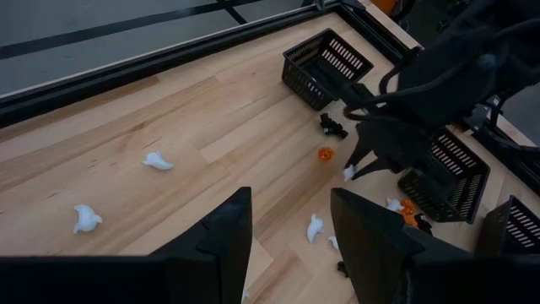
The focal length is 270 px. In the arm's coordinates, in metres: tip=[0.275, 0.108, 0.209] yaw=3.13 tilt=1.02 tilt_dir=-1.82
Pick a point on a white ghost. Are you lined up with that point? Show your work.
White ghost: at (89, 219)
Going straight down, the gripper lands at: (204, 290)
Gap right in the image ≈ -0.121 m
Gap up in the image ≈ 0.053 m
Image right, in the arm's axes = (cos(yaw), sin(yaw)) = (cos(3.13), sin(3.13)) = (-1.000, 0.012)
Image up, in the arm's axes = (-sin(yaw), cos(yaw)) = (-0.012, -1.000)
Move = gap right × image right + gap up × image up = -0.121 × (-1.000, 0.012) + 0.053 × (-0.012, -1.000) = (0.120, -0.054) m
New position = tip + move = (0.275, 0.108) + (0.120, -0.054) = (0.395, 0.054) m
Length of the move = √(0.120² + (-0.054)²) = 0.132 m
Lined up (within 0.02 m)? 0.132 ≥ 0.02, so no
